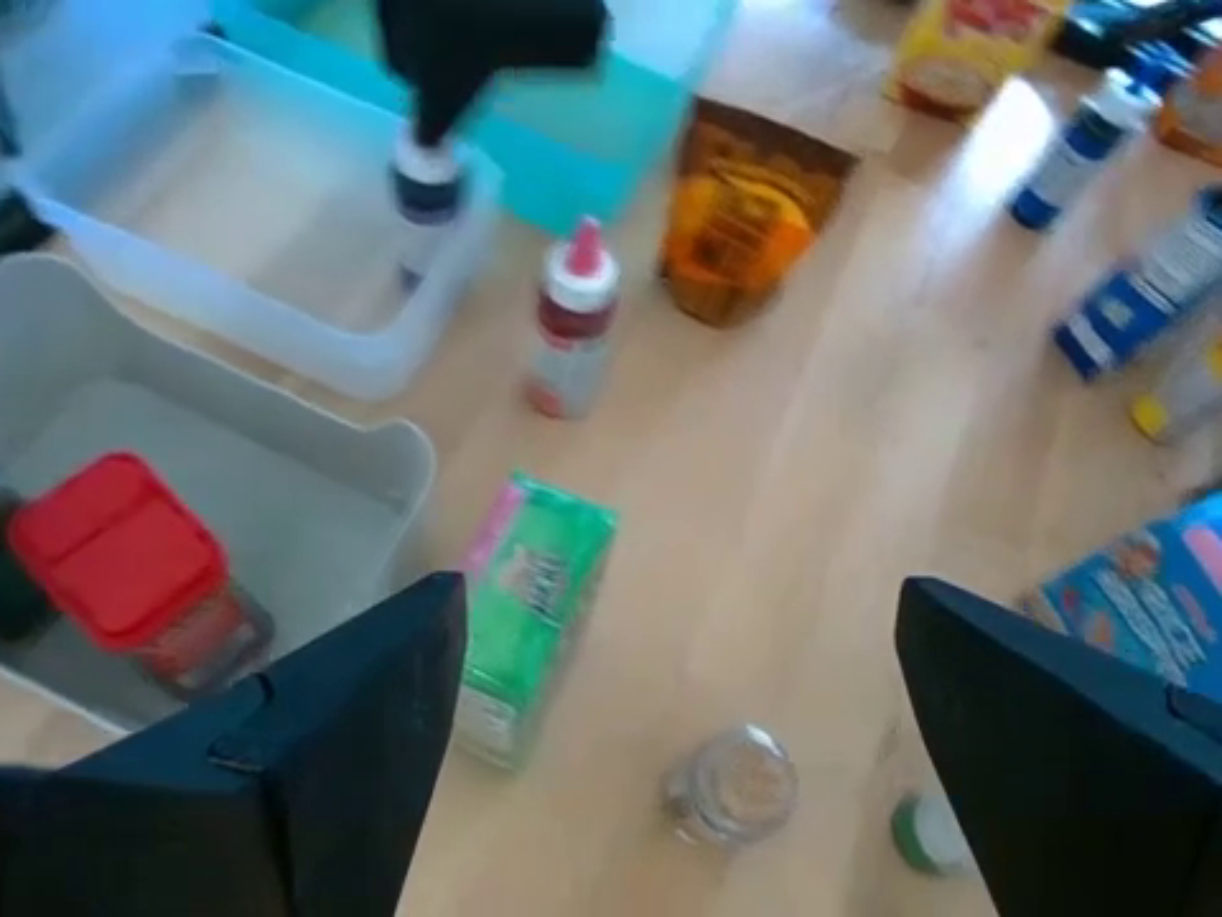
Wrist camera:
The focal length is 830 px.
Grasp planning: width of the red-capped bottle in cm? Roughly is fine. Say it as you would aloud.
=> three centimetres
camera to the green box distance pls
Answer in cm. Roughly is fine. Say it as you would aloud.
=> twenty-five centimetres
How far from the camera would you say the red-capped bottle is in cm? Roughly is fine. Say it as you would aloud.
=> thirty-four centimetres
